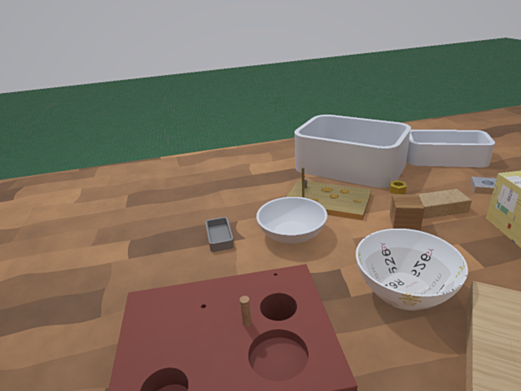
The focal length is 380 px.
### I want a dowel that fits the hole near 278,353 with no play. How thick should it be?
0.054 m

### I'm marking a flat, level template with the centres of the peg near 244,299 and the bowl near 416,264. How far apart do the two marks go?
0.197 m

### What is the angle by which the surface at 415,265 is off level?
51°

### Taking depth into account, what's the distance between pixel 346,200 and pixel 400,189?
0.101 m

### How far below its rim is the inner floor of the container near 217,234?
0.013 m

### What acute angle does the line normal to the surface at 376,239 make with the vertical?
75°

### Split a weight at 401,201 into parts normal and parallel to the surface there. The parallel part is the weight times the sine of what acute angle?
0°

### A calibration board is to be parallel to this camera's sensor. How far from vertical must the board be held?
29°

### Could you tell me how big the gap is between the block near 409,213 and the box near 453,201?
0.005 m

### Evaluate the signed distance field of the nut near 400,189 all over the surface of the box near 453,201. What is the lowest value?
0.040 m

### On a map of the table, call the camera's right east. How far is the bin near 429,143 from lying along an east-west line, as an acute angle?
12°

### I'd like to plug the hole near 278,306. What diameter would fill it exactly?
0.038 m

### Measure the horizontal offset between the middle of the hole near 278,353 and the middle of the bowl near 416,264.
0.190 m

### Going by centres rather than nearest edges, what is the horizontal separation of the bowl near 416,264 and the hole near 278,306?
0.161 m

